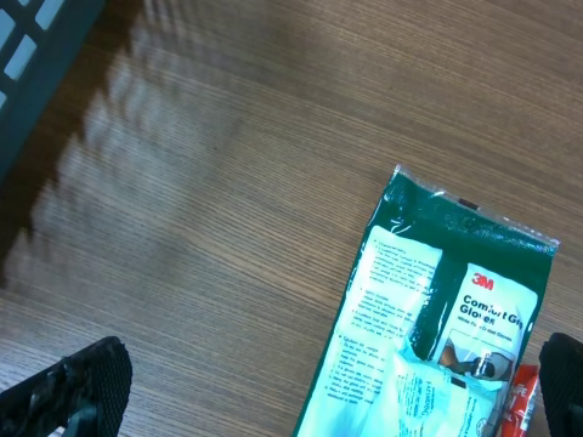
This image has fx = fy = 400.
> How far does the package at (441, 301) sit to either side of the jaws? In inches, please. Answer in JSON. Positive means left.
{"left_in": -3}
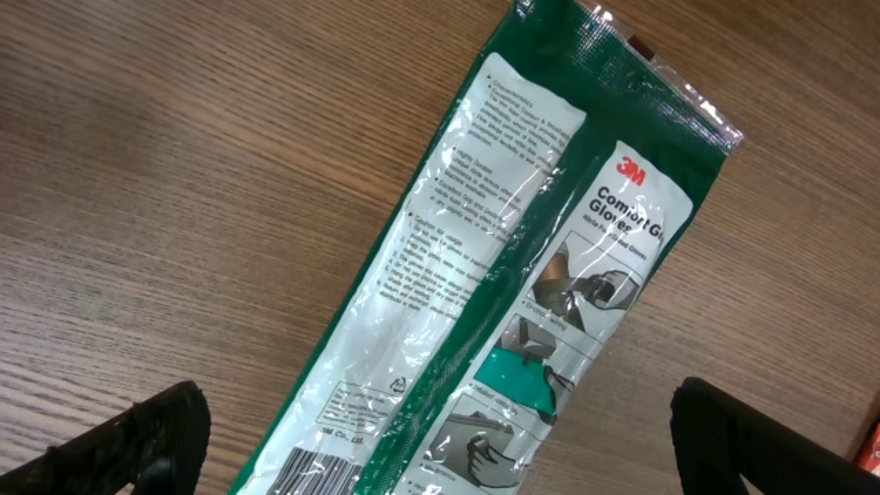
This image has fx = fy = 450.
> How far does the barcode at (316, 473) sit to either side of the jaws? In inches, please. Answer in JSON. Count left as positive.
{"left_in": 2}
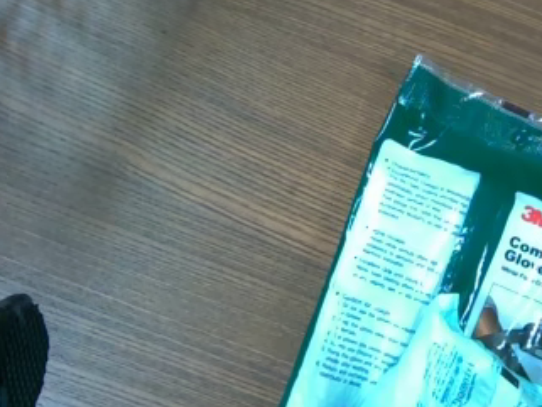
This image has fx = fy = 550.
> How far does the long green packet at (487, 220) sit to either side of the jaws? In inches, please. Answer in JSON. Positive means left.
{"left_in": -3}
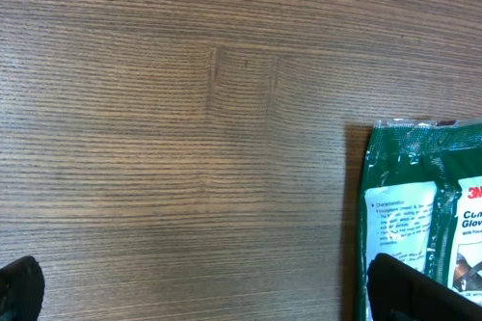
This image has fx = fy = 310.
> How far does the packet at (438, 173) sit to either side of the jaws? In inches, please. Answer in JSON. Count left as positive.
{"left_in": -6}
